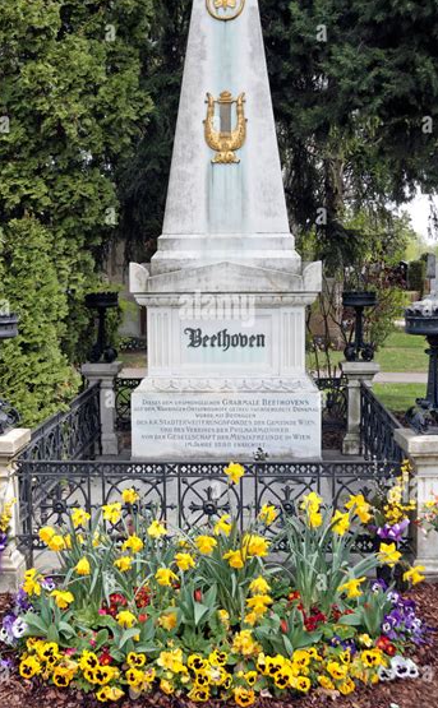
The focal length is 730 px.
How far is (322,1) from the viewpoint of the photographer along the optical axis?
937cm

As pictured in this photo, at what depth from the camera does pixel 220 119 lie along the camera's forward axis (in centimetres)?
728

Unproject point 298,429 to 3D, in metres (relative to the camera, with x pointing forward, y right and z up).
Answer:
(6.84, 0.74, -0.70)

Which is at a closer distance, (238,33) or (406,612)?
(406,612)

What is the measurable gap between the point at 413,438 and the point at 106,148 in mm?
6257

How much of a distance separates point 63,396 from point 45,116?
3.24 metres

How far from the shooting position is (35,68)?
810 cm

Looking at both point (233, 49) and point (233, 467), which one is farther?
point (233, 49)

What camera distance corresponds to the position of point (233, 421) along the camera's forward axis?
688 cm

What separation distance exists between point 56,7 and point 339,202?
7.08m

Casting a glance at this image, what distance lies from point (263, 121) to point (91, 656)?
542 centimetres

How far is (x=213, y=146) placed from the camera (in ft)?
23.8

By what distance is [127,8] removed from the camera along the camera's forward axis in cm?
881

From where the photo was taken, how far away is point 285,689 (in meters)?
3.57

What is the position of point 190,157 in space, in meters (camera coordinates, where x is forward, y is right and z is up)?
(7.31, -0.28, 1.98)

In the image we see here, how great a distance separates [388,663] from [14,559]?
8.89 feet

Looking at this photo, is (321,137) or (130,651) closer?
(130,651)

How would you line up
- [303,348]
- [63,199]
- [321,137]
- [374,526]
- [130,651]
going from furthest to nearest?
1. [321,137]
2. [63,199]
3. [303,348]
4. [374,526]
5. [130,651]

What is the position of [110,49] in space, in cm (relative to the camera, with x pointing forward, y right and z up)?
(888, -133, 375)

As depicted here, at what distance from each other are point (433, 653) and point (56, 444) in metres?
3.61

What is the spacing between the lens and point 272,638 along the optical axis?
3.65 m

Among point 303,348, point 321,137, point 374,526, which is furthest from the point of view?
point 321,137

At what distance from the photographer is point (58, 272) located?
8.66 meters
